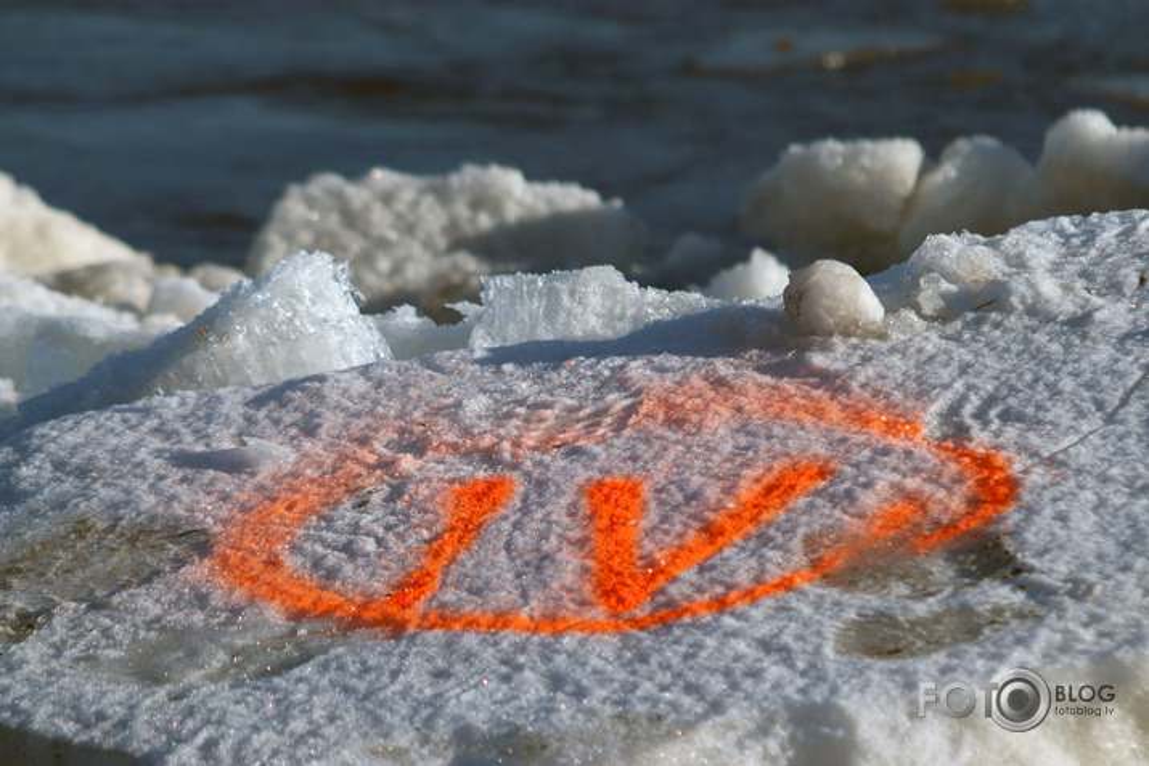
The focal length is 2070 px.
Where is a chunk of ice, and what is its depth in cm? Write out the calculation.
Position in the image: (444, 230)
Edges: (257, 236), (643, 227)
Span in pixels = sqrt((643 - 257)^2 + (236 - 227)^2) = 386 px
True span: about 51.8 cm
Distance from the camera = focal length * true span / span in pixels = 2070 * 51.8 / 386 = 277.8 cm
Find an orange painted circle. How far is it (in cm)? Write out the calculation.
Position in the image: (614, 516)
Edges: (209, 567), (1006, 464)
Span in pixels = sqrt((1006 - 209)^2 + (567 - 464)^2) = 804 px
True span: about 60.8 cm
Distance from the camera = focal length * true span / span in pixels = 2070 * 60.8 / 804 = 156.5 cm
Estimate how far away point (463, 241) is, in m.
2.760
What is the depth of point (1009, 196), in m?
2.502
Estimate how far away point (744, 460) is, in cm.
161.0
